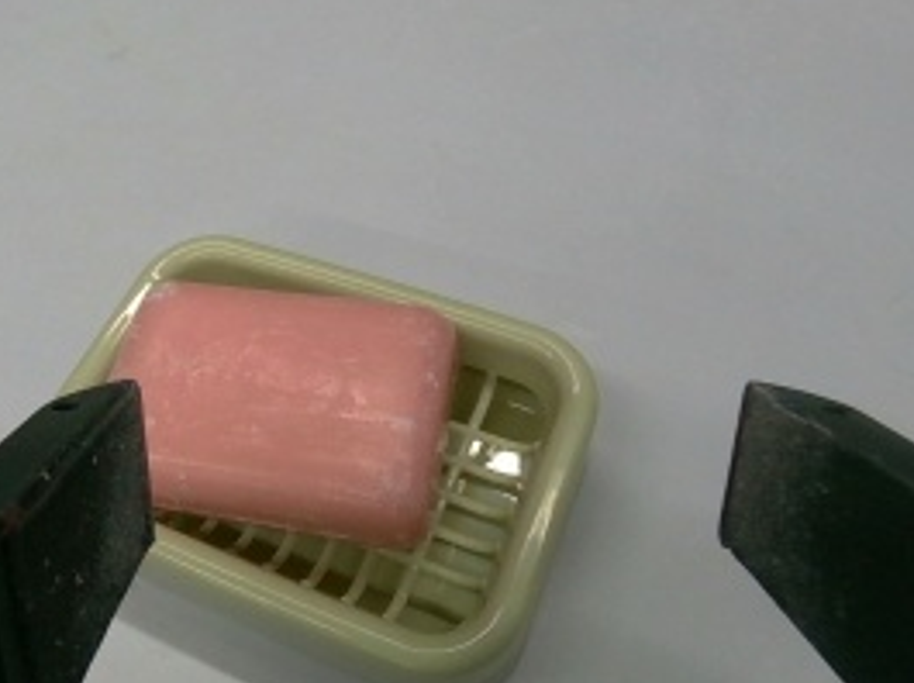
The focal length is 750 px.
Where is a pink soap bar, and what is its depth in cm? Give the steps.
Position in the image: (298, 381)
Opposite edges: (260, 521), (294, 296)
Size in pixels = √((294 − 260)² + (521 − 296)²) = 228 px
True size ≈ 5.1 cm
Distance from the camera = focal length × true size / size in pixels = 750 × 5.1 / 228 = 16.8 cm
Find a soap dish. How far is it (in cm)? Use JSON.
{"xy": [415, 615], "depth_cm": 15.7}
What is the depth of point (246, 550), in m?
0.169
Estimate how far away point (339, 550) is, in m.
0.167
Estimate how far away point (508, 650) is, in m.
0.150
